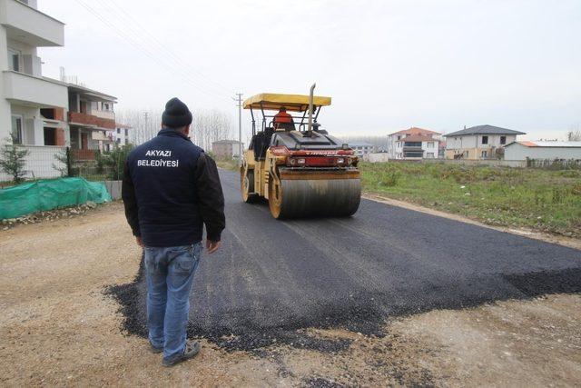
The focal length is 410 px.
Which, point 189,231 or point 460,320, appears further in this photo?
point 460,320

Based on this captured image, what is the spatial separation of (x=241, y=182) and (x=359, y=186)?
4855mm

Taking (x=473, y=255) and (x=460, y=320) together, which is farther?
(x=473, y=255)

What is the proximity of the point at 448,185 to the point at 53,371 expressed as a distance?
17191 mm

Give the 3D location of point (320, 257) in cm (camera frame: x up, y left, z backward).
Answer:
(-87, -40, -561)

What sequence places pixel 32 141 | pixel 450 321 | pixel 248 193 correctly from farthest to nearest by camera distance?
pixel 32 141 > pixel 248 193 > pixel 450 321

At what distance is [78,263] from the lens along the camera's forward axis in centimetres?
570

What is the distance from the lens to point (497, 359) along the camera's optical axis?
3.09 m

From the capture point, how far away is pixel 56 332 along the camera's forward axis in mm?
3584

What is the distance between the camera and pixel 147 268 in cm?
308

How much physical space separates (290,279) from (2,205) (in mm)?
7349

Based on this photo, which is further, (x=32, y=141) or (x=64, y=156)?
(x=32, y=141)

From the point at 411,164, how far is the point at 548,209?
3580 cm

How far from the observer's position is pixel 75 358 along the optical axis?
312 cm

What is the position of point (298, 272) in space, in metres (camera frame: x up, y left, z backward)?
(-0.96, -0.09, -5.02)

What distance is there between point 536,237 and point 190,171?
22.1 ft

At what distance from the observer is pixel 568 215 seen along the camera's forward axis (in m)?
9.09

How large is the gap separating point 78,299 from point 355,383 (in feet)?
10.2

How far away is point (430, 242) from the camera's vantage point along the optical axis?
21.1 ft

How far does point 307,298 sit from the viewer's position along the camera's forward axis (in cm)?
420

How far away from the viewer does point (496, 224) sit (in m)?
8.41

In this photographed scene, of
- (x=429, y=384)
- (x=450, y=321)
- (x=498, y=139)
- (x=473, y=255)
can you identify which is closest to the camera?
(x=429, y=384)

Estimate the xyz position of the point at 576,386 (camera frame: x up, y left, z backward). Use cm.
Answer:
(-129, -191, -273)
